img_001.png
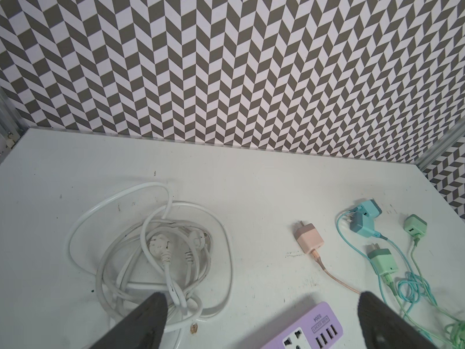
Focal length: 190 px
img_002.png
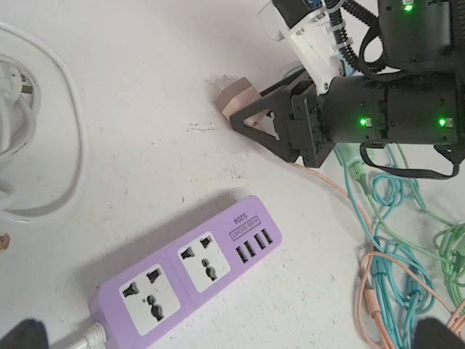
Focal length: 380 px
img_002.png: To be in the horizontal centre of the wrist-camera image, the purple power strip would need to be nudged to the right.
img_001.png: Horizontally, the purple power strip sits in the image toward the right.
